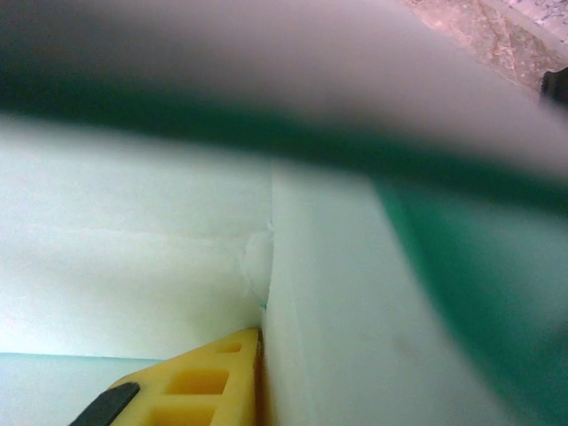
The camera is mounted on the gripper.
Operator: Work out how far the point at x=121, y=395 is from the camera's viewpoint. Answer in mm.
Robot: 61 millimeters
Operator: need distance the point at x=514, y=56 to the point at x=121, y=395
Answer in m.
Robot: 0.354 meters
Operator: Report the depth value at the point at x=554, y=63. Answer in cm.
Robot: 29.6 centimeters
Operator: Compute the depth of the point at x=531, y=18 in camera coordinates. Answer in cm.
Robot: 30.2 centimeters
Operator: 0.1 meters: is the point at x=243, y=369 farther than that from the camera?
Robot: no
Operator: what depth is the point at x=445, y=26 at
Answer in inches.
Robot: 10.8 inches
